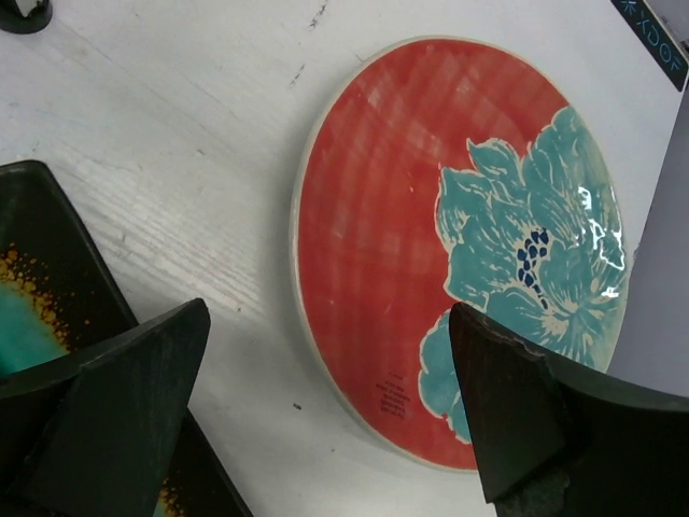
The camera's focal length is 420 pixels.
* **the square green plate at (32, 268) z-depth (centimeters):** 13.6
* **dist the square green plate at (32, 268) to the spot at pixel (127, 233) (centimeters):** 3.6
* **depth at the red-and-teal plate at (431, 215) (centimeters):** 21.7
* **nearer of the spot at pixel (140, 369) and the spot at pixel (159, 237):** spot at pixel (140, 369)
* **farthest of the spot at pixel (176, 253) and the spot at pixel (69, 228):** spot at pixel (176, 253)
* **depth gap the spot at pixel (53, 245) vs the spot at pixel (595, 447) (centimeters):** 7.3
